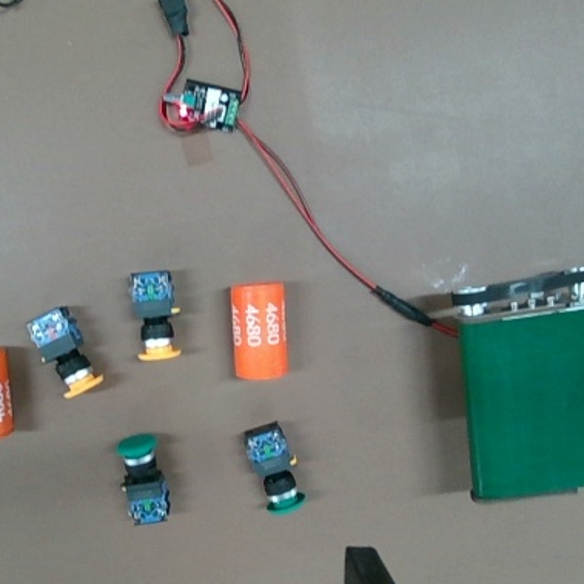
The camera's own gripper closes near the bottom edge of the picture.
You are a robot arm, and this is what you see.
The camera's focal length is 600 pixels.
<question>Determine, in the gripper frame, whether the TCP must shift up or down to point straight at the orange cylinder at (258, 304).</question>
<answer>The gripper should go up.</answer>
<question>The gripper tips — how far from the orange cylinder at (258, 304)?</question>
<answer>Looks like 35.0 cm.</answer>
